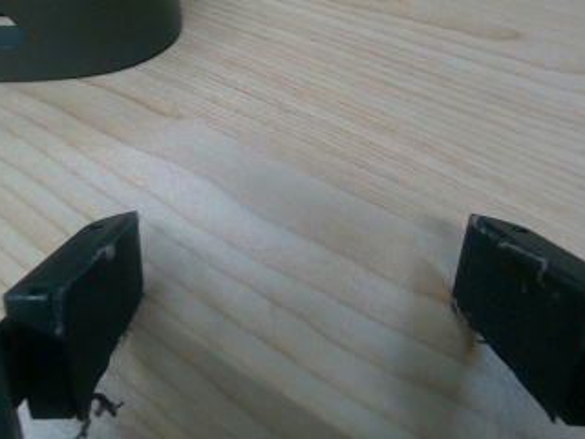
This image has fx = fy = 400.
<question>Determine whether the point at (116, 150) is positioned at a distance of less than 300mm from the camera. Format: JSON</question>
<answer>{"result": true}</answer>
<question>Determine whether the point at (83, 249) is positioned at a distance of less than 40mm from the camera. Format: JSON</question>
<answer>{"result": false}</answer>
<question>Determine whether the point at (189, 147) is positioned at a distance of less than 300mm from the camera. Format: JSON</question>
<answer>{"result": true}</answer>
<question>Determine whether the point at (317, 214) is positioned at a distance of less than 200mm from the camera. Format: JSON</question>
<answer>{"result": true}</answer>
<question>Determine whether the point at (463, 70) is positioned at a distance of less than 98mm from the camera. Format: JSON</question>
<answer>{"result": false}</answer>
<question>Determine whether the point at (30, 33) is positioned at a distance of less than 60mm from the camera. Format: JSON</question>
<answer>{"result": false}</answer>
